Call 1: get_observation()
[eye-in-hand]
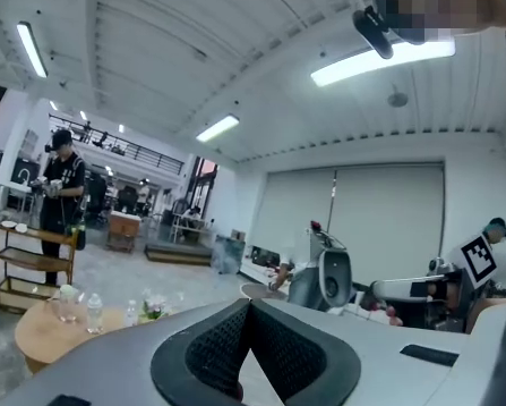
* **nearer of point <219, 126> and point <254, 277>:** point <219, 126>
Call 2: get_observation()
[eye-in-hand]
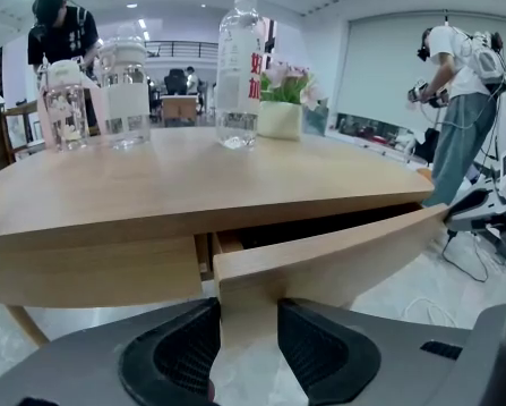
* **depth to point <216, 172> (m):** 0.14
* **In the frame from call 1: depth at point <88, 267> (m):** 1.70
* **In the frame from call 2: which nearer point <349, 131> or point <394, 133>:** point <394, 133>
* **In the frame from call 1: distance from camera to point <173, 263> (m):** 3.15
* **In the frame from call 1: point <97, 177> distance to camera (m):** 2.99
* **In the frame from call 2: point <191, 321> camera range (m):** 0.06
